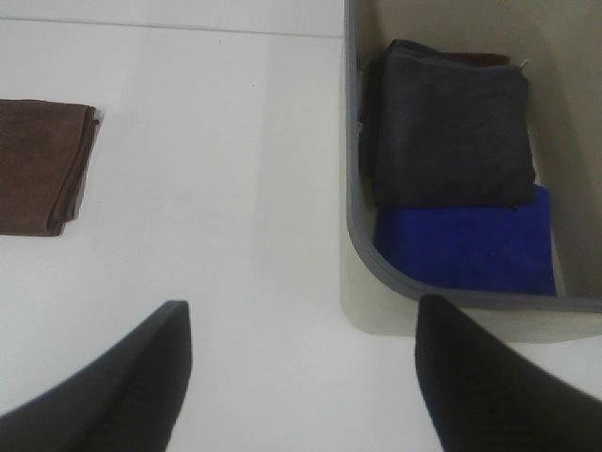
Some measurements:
Question: How far is pixel x=294, y=79 from me, looking through this camera? No need to be exact.
Answer: 57 cm.

Question: Please report the distance between the lens and the dark grey cloth near x=448, y=133. No need to be exact.
Answer: About 48 cm.

Question: What depth does the camera see the blue cloth near x=465, y=241 at? No need to be exact.
Answer: Roughly 45 cm.

Question: I need to know which is nearer the camera, pixel x=394, y=315 or pixel x=194, y=82.
Answer: Going with pixel x=394, y=315.

Question: quick q: pixel x=155, y=50 under 30 cm from the cam? Reply YES or NO.
Answer: NO

Question: Which one is farther, camera-wise: pixel x=146, y=399 or pixel x=540, y=169?
Answer: Pixel x=540, y=169 is further away.

